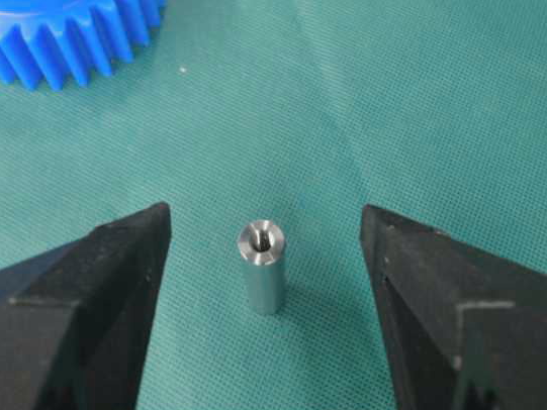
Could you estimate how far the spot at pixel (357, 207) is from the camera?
21.7 cm.
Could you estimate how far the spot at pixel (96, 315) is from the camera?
10.0 cm.
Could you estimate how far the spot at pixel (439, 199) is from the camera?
21.8 cm.
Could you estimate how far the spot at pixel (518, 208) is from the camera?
21.7 cm.
